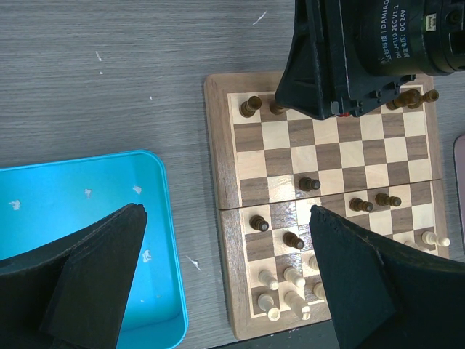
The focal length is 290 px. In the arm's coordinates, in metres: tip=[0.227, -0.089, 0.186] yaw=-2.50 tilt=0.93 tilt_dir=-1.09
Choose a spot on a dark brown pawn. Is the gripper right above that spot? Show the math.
Dark brown pawn: pixel (259, 223)
Going straight down, the gripper lands at: (196, 198)
Offset right in the picture ≈ 0.058 m
Offset up in the picture ≈ -0.024 m
Picture right, in the arm's axes = (cos(yaw), sin(yaw)) = (cos(-2.50), sin(-2.50)) = (-0.801, -0.598)
Picture up, in the arm's axes = (-sin(yaw), cos(yaw)) = (0.598, -0.801)
Move = offset right × picture right + offset up × picture up = 0.058 × (-0.801, -0.598) + (-0.024) × (0.598, -0.801) = (-0.061, -0.015) m
Target = tip + move = (0.227, -0.089) + (-0.061, -0.015) = (0.166, -0.104) m
Length of the move = √((-0.061)² + (-0.015)²) = 0.063 m
Lined up (within 0.02 m)? 0.063 ≥ 0.02, so no
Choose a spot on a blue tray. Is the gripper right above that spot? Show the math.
Blue tray: pixel (51, 200)
Going straight down, the gripper lands at: (196, 198)
Offset right in the picture ≈ -0.145 m
Offset up in the picture ≈ 0.000 m
Picture right, in the arm's axes = (cos(yaw), sin(yaw)) = (cos(-2.50), sin(-2.50)) = (-0.801, -0.598)
Picture up, in the arm's axes = (-sin(yaw), cos(yaw)) = (0.598, -0.801)
Move = offset right × picture right + offset up × picture up = -0.145 × (-0.801, -0.598) + 0.000 × (0.598, -0.801) = (0.116, 0.087) m
Target = tip + move = (0.227, -0.089) + (0.116, 0.087) = (0.343, -0.002) m
Length of the move = √(0.116² + 0.087²) = 0.145 m
Lined up (within 0.02 m)? 0.145 ≥ 0.02, so no
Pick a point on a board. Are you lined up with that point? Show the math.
Board: pixel (381, 152)
Going straight down, the gripper lands at: (196, 198)
Offset right in the picture ≈ 0.219 m
Offset up in the picture ≈ 0.054 m
Picture right, in the arm's axes = (cos(yaw), sin(yaw)) = (cos(-2.50), sin(-2.50)) = (-0.801, -0.598)
Picture up, in the arm's axes = (-sin(yaw), cos(yaw)) = (0.598, -0.801)
Move = offset right × picture right + offset up × picture up = 0.219 × (-0.801, -0.598) + 0.054 × (0.598, -0.801) = (-0.143, -0.174) m
Target = tip + move = (0.227, -0.089) + (-0.143, -0.174) = (0.084, -0.263) m
Length of the move = √((-0.143)² + (-0.174)²) = 0.225 m
Lined up (within 0.02 m)? 0.225 ≥ 0.02, so no
